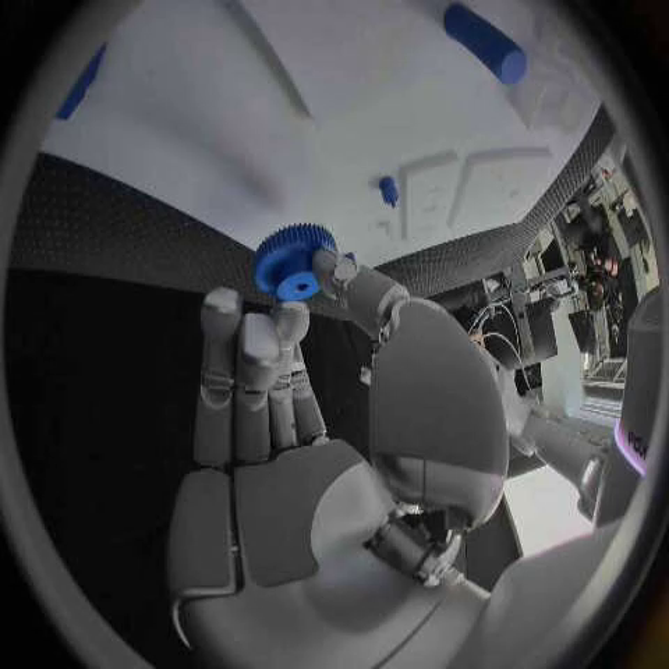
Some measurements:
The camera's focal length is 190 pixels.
(1) How far away from the viewer does the spot at (403, 165) sit (centimeters)?
Solution: about 12.2 cm
(2) Who is nearer to the camera, the board at (279, 126) or the spot at (340, 374)?
Solution: the board at (279, 126)
(3) Tell me: the spot at (349, 389) or the spot at (372, 201), which is nearer the camera?
Solution: the spot at (372, 201)
(4) Work out which of the spot at (177, 190) and the spot at (244, 268) is closer to the camera.
Solution: the spot at (177, 190)
(5) How distant is the board at (279, 126) from the spot at (177, 190) (centimeters)?
Solution: about 8.0 cm
(6) What distance separates the spot at (244, 268) from the spot at (372, 201) (centimeters)?
Solution: about 16.5 cm
(7) Give the depth of the spot at (241, 240) relative to the camera. (in centimeters)
Solution: about 16.8 cm
